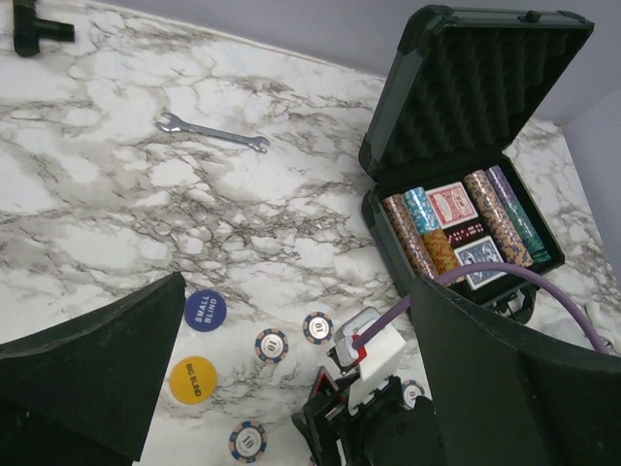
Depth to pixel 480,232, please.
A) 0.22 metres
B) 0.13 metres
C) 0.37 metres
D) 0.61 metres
D

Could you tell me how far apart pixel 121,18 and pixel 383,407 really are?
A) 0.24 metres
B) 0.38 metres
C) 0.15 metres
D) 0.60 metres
D

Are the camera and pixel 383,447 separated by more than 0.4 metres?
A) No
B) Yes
A

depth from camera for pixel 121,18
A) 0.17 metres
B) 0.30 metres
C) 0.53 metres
C

